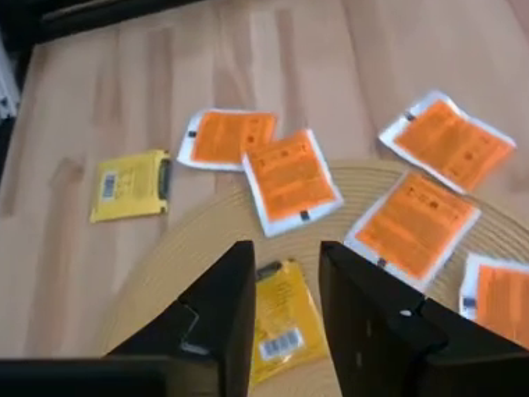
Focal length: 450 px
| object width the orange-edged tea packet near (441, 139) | 8.0 centimeters. |
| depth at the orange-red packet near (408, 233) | 32.8 centimeters. |
